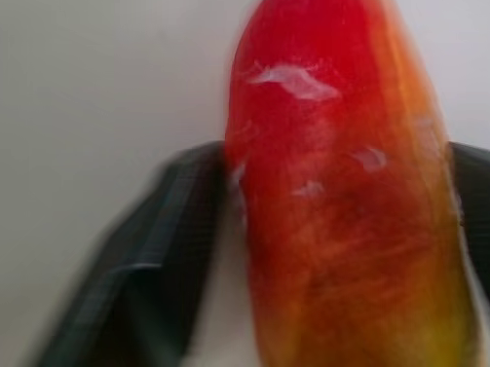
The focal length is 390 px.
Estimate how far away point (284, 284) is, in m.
0.069
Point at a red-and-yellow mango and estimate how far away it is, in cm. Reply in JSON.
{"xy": [340, 193], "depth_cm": 7.0}
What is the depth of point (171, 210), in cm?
6.6
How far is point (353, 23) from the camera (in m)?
0.081
